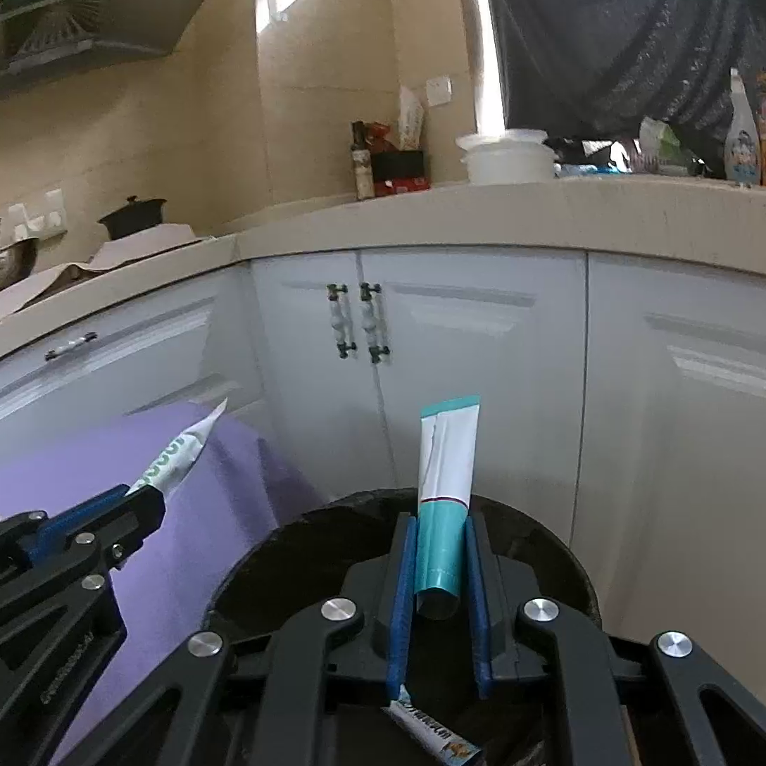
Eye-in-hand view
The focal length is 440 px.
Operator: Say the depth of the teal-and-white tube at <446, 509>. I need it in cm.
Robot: 12.2 cm.
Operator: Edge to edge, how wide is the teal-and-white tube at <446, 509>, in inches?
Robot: 0.6 in.
